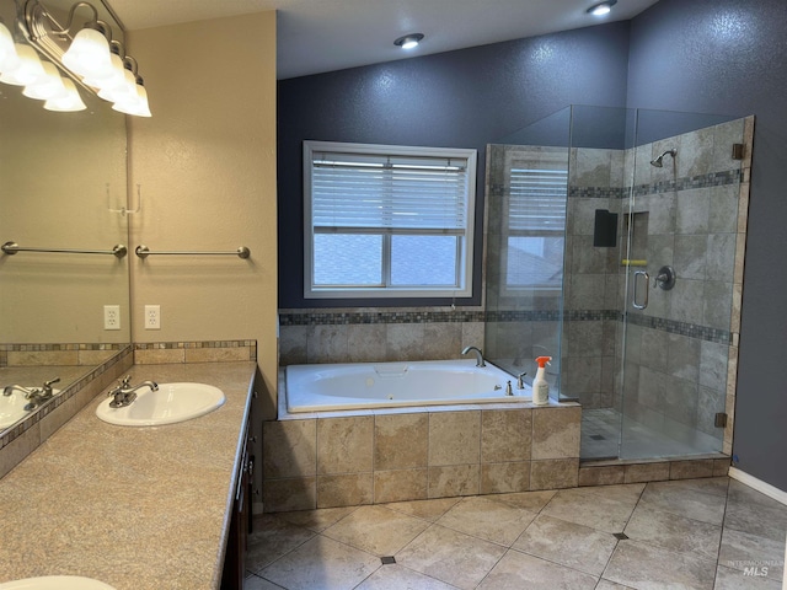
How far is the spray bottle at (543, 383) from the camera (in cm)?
294.1
